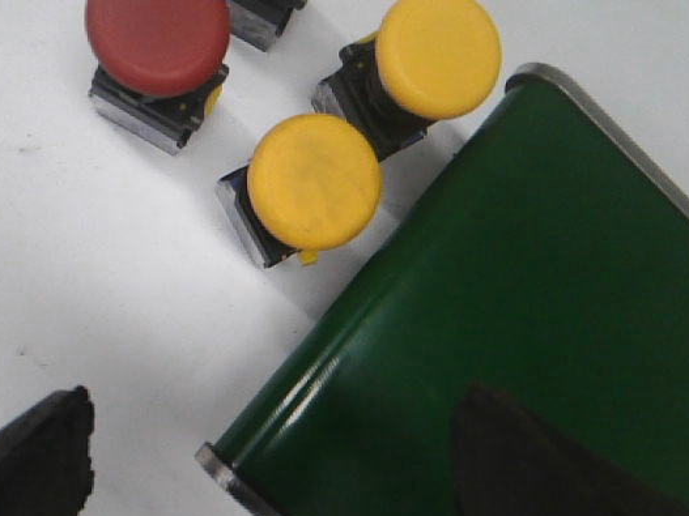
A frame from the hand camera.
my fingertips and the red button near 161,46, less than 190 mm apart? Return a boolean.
true

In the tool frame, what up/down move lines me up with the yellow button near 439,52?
up by 69 mm

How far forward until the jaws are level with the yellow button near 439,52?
103 mm

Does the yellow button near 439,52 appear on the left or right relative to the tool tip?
right

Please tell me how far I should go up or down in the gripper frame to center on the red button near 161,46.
up by 71 mm

